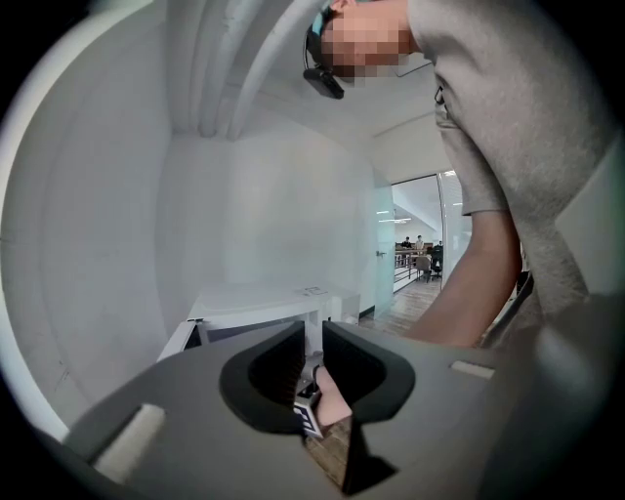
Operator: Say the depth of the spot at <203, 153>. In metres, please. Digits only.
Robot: 0.88
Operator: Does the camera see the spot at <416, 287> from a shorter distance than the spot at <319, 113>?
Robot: no
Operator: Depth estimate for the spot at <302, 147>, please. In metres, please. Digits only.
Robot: 1.38
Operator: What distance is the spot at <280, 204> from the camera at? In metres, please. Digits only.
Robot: 1.27
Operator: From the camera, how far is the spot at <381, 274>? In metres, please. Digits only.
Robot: 2.14
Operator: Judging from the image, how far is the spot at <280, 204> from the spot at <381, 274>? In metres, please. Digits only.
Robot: 1.78
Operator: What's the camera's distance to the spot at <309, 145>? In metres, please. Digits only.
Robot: 1.43
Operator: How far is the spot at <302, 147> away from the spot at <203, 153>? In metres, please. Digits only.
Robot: 0.95
